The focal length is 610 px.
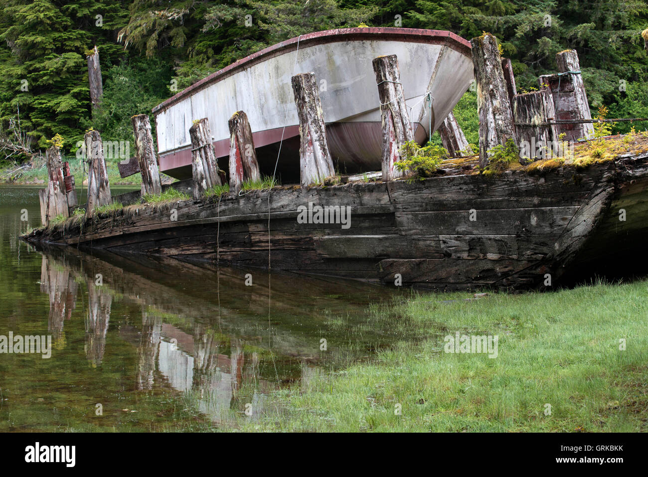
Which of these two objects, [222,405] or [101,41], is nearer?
[222,405]

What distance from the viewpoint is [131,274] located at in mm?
10602

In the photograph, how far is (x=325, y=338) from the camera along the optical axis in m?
6.08

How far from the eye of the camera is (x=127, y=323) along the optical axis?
7035mm

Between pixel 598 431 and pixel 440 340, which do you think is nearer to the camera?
pixel 598 431

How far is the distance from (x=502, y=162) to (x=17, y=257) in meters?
10.0

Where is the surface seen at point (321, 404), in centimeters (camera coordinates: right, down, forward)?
(-2, 114, 417)

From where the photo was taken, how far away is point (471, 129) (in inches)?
980

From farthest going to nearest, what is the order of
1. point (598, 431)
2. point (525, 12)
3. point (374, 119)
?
point (525, 12)
point (374, 119)
point (598, 431)

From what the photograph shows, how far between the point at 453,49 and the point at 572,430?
784 cm

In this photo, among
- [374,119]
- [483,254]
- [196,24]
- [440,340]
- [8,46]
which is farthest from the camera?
[8,46]

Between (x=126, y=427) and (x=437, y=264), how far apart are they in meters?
4.99

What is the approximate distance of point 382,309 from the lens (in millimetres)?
7141

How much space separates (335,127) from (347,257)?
2.65 meters

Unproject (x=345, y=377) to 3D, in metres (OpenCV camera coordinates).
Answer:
(0.16, 1.08, 4.72)

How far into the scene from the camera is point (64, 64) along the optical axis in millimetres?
37375

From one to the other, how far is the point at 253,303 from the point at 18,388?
11.8 feet

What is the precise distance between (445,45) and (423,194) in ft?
10.7

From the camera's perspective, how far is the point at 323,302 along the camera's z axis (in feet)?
25.5

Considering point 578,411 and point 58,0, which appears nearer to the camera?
point 578,411

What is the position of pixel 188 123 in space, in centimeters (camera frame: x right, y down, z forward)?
(-297, -251, 1329)

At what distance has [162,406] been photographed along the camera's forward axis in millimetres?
4297

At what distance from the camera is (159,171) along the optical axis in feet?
43.9
